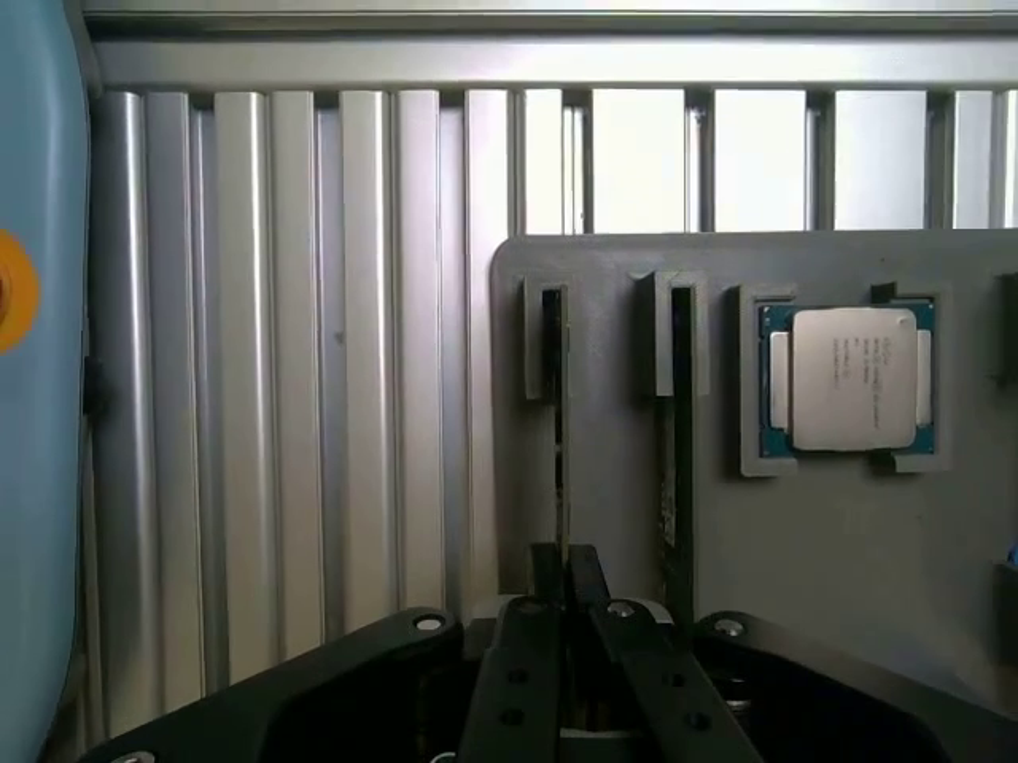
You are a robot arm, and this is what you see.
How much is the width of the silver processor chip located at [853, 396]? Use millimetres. 37 mm.
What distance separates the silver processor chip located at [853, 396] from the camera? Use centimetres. 18.3 cm.
